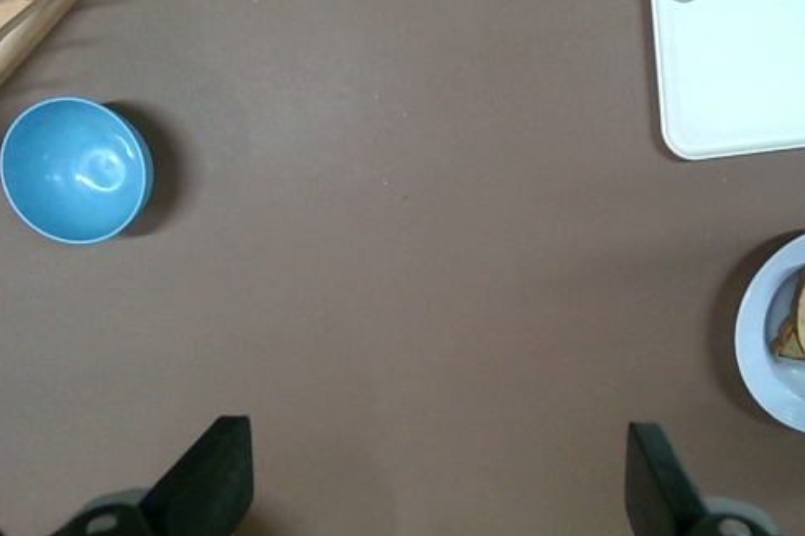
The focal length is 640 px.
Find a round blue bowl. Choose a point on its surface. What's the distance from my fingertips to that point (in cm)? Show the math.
Where the fingertips would meet: pixel (441, 457), depth ≈ 16.4 cm
Round blue bowl: pixel (73, 163), depth ≈ 62.4 cm
Forward = object depth − fingertip depth = 62.4 − 16.4 = 46.0 cm
Right of the fingertips ≈ -39.3 cm
Down from the fingertips ≈ -11.4 cm
Distance = √(forward² + right² + down²) = √(46.0² + (-39.3)² + (-11.4)²) = 61.6 cm
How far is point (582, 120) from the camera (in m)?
0.639
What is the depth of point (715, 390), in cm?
67.6
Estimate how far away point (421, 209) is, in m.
0.648
